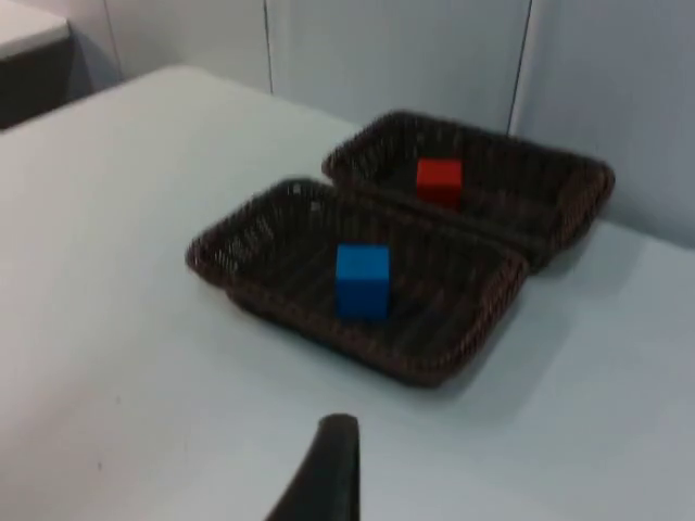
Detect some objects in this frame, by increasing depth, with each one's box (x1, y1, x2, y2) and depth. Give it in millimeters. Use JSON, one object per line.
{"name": "blue cube", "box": [336, 244, 390, 320], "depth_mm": 601}
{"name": "dark brown wicker basket", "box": [187, 180, 528, 386], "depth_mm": 698}
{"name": "red cube", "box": [417, 158, 464, 209], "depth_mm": 716}
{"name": "dark brown wicker basket", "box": [323, 112, 615, 270], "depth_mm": 779}

